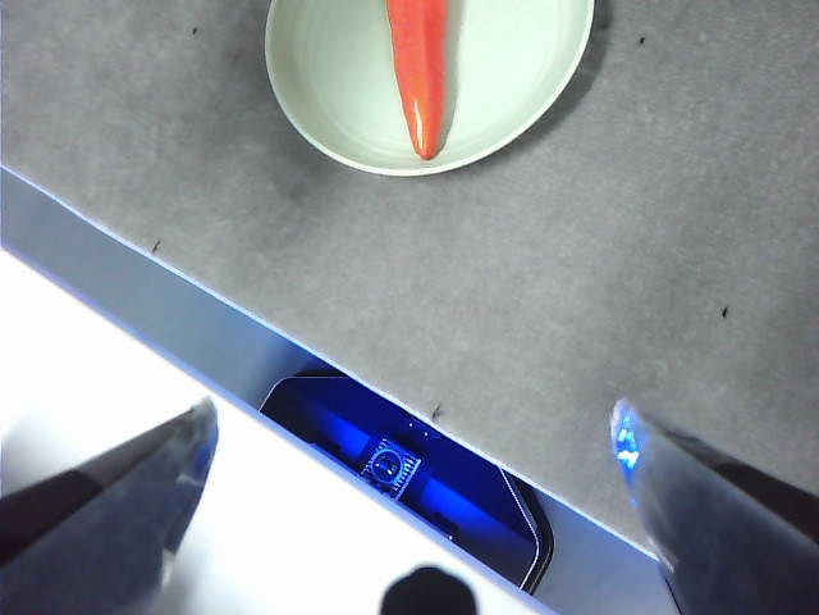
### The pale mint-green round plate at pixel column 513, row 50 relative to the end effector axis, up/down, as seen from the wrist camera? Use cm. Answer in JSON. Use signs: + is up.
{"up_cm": 9.0}

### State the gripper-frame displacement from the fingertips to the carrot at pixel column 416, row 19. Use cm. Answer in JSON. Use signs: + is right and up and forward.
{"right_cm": -0.1, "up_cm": 10.6, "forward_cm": 27.0}

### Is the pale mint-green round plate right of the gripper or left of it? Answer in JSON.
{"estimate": "right"}

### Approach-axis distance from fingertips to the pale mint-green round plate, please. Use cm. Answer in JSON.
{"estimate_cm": 26.9}

